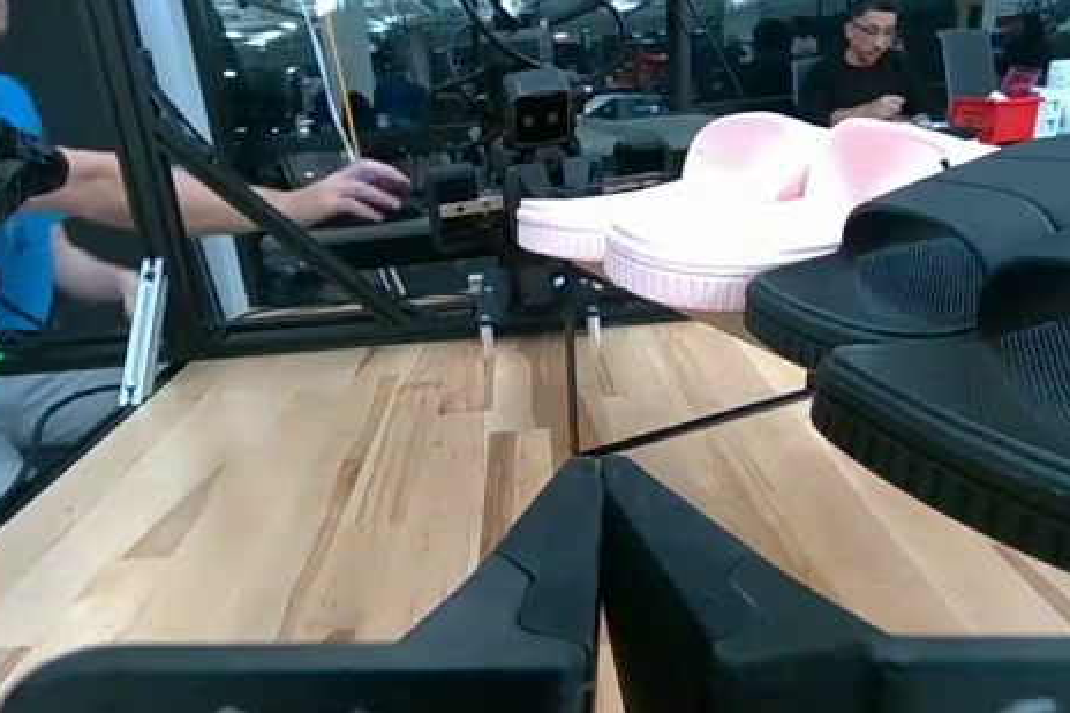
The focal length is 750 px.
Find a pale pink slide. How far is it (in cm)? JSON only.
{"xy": [755, 148], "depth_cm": 41.4}
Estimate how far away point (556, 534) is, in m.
0.078
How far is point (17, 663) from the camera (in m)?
0.359
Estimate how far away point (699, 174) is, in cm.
42.3
